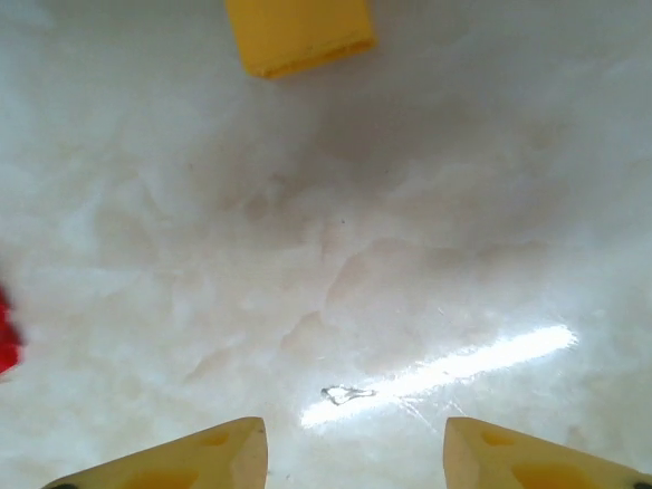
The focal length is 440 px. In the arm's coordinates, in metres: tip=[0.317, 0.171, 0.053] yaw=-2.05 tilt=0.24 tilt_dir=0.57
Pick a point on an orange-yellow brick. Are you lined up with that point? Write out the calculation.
Orange-yellow brick: pixel (299, 34)
Spot straight below the gripper: (386, 337)
Gap right in the picture ~ -0.019 m
Gap up in the picture ~ 0.082 m
Picture right, in the arm's axes = (cos(yaw), sin(yaw)) = (cos(-2.05), sin(-2.05)) = (-0.461, -0.887)
Picture up, in the arm's axes = (-sin(yaw), cos(yaw)) = (0.887, -0.461)
Move = gap right * picture right + gap up * picture up = -0.019 * (-0.461, -0.887) + 0.082 * (0.887, -0.461) = (0.081, -0.021) m
Target = tip + move = (0.317, 0.171) + (0.081, -0.021) = (0.398, 0.150) m
Distance to move = sqrt(0.081**2 + (-0.021)**2) = 0.084 m
Lined up (within 0.02 m)? 0.084 >= 0.02, so no
